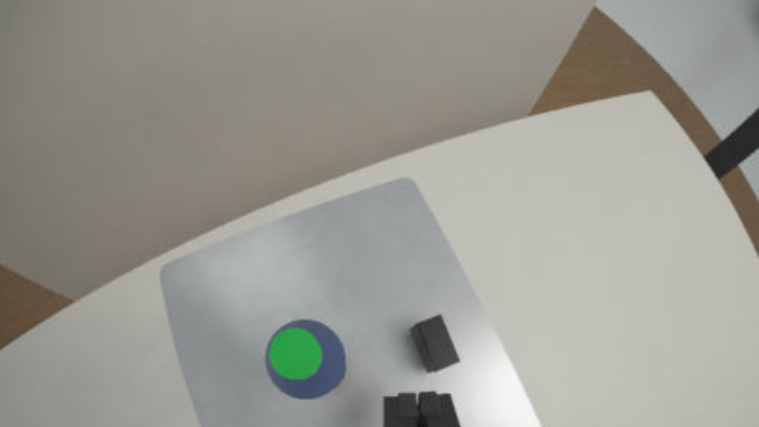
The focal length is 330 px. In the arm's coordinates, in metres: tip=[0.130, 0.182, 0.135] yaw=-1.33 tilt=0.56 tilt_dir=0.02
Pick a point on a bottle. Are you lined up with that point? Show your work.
Bottle: pixel (304, 360)
Spot straight below the gripper: (377, 393)
Error right in the picture ≈ -0.056 m
Error up in the picture ≈ 0.025 m
Picture right, in the arm's axes = (cos(yaw), sin(yaw)) = (cos(-1.33), sin(-1.33)) = (0.238, -0.971)
Picture up, in the arm's axes = (-sin(yaw), cos(yaw)) = (0.971, 0.238)
Move = error right × picture right + error up × picture up = -0.056 × (0.238, -0.971) + 0.025 × (0.971, 0.238) = (0.011, 0.060) m
New position = tip + move = (0.130, 0.182) + (0.011, 0.060) = (0.141, 0.242) m
Distance to move = √(0.011² + 0.060²) = 0.061 m
Lined up (within 0.02 m)? 0.061 ≥ 0.02, so no
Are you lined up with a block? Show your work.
Block: pixel (434, 344)
Spot straight below the gripper: (377, 393)
Error right in the picture ≈ 0.052 m
Error up in the picture ≈ 0.047 m
Picture right, in the arm's axes = (cos(yaw), sin(yaw)) = (cos(-1.33), sin(-1.33)) = (0.238, -0.971)
Picture up, in the arm's axes = (-sin(yaw), cos(yaw)) = (0.971, 0.238)
Move = error right × picture right + error up × picture up = 0.052 × (0.238, -0.971) + 0.047 × (0.971, 0.238) = (0.058, -0.039) m
New position = tip + move = (0.130, 0.182) + (0.058, -0.039) = (0.188, 0.143) m
Distance to move = √(0.058² + (-0.039)²) = 0.070 m
Lined up (within 0.02 m)? 0.070 ≥ 0.02, so no
